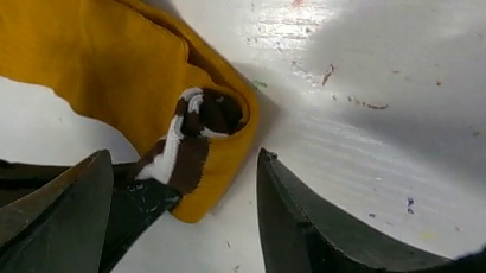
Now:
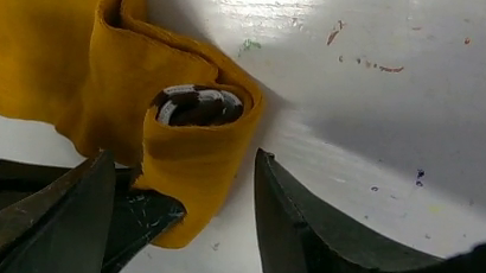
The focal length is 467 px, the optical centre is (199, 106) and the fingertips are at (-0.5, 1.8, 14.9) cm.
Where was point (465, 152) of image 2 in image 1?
[447, 182]
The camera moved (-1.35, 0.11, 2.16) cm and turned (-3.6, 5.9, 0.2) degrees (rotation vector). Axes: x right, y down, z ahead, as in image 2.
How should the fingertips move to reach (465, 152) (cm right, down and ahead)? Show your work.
Match in image 1: (447, 182)
Lens distortion: small
Without the rotation = (447, 182) rotated by (3.6, -5.9, -0.2) degrees = (387, 149)
Shift in x = 387 − 465 = -78 px
Pixels from centre = 387 − 199 = 188 px
Depth = (focal length × move right − pixels from centre × move ahead) ÷ shift = (467 × (-1.35) − 188 × 2.16) ÷ (-78) = (-630.45 − 406.08) ÷ (-78) = -1036.53 ÷ (-78) = 13.3 cm
Right of the camera = (x − centre x) × depth ÷ focal length = (465 − 199) × 13.3 ÷ 467 = 7.6 cm
Down from the camera = (y − centre y) × depth ÷ focal length = (152 − 106) × 13.3 ÷ 467 = 1.3 cm
Offset = (right, down, depth) − fingertips = (7.6, 1.3, 13.3) − (-0.5, 1.8, 14.9) = (8.1, -0.5, -1.6) cm
Would the fingertips close on that exact spot? no
